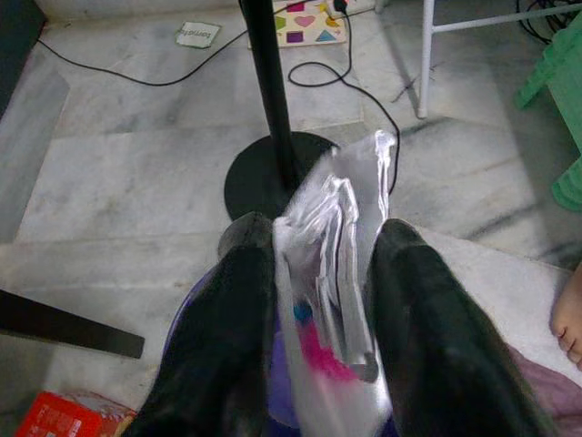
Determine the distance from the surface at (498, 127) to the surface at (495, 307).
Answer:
0.407 m
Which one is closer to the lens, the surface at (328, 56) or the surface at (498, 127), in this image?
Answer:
The surface at (498, 127)
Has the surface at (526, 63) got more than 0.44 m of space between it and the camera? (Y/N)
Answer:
Y
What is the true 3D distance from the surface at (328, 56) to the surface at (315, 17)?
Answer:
0.159 m
